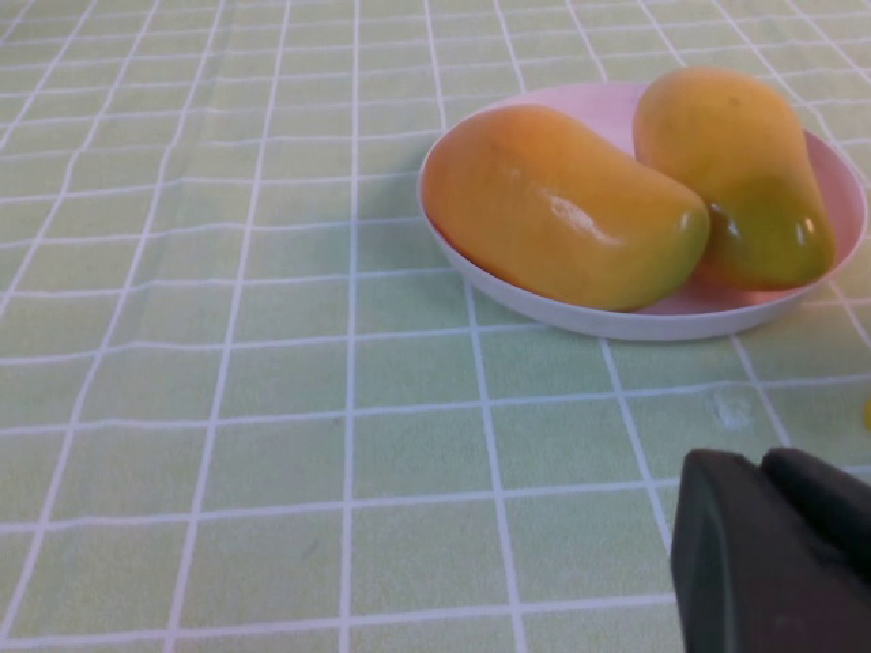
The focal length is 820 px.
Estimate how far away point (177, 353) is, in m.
0.321
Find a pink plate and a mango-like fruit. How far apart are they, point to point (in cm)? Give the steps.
Pink plate: at (697, 312), depth: about 31.4 cm
Mango-like fruit: at (539, 200), depth: about 29.1 cm
Gap across the image: about 7.4 cm
Depth gap = 31.4 - 29.1 = 2.3 cm
Distance = sqrt(gap across the image^2 + depth gap^2) = sqrt(7.4^2 + 2.3^2) = 7.7 cm
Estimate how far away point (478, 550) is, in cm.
24.7
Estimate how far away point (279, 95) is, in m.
0.485
